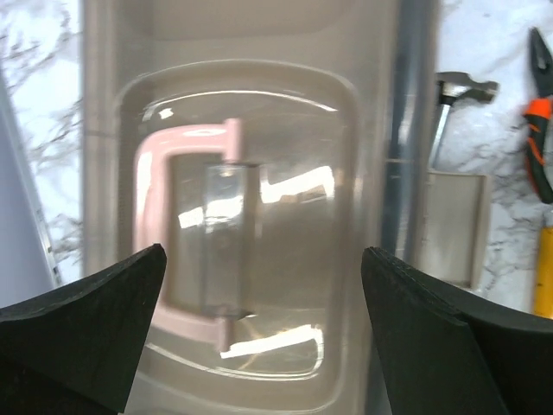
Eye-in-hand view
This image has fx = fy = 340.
Among the hammer and the pink handle, the end effector's fingertips are closer to the pink handle.
